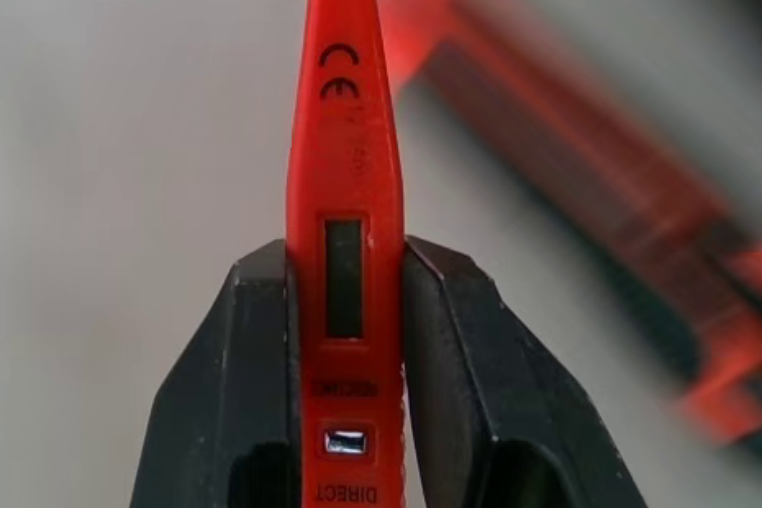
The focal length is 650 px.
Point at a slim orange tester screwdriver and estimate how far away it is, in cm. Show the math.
Pixel: (344, 167)
Edges: (287, 206), (402, 206)
Size in pixels = 402 - 287 = 115 px
Physical size: about 1.6 cm
Depth = focal length * physical size / size in pixels = 650 * 1.6 / 115 = 9.0 cm
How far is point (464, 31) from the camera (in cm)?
13.7
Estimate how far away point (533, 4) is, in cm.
13.8
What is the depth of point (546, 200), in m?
0.13
